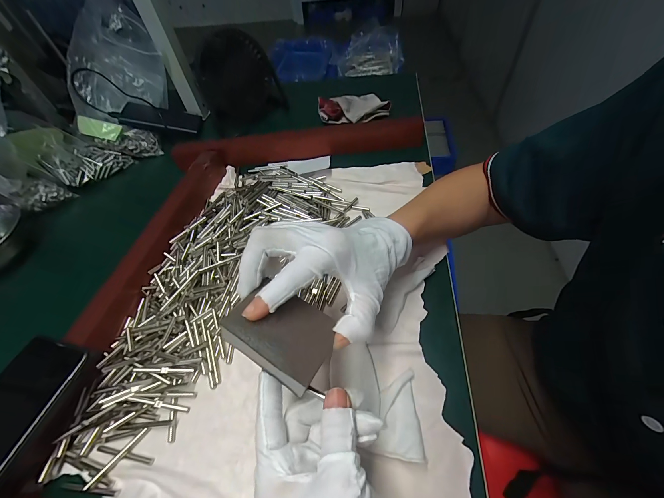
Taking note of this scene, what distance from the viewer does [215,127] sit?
0.54m

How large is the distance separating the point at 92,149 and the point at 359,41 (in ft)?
3.86

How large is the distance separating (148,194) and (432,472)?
583 millimetres

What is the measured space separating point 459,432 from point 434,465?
0.03 meters

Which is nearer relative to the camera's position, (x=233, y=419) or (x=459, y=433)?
(x=459, y=433)

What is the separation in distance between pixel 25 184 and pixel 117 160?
4.87 inches

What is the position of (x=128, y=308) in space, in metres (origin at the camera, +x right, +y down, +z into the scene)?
(-0.222, 0.065, 0.313)

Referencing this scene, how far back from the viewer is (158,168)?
0.53 m

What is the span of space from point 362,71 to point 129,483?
1501mm

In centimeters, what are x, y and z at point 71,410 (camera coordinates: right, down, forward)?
(-23.3, 14.5, 25.6)

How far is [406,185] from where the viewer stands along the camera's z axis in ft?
1.29

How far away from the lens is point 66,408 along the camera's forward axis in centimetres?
25.5

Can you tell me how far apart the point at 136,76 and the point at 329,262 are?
1.927ft

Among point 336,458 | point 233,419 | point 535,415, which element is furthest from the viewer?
point 535,415

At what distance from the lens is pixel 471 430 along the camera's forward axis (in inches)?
8.83

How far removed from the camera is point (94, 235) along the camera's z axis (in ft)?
1.56

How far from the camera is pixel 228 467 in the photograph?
9.02 inches

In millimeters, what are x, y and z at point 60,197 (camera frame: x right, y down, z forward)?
(-433, -83, 456)

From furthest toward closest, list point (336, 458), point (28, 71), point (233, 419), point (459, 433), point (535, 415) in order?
point (28, 71)
point (535, 415)
point (233, 419)
point (459, 433)
point (336, 458)

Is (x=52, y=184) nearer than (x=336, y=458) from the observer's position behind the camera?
No

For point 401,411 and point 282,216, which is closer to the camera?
point 401,411

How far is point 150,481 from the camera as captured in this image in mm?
228

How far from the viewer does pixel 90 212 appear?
48.0 centimetres
